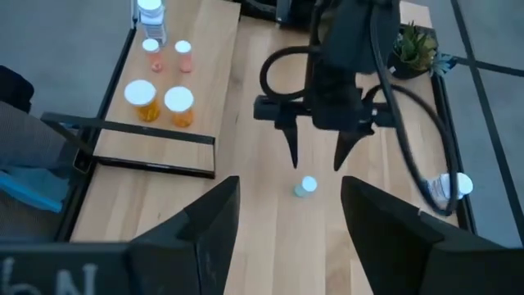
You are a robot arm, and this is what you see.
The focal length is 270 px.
Based on the image, should the gripper go right or left to steer clear of the small pale bottle located at x=150, y=44?
right
Say right or left: where is the pink bottle located at x=182, y=46 relative to the gripper jaws in the photo?
left
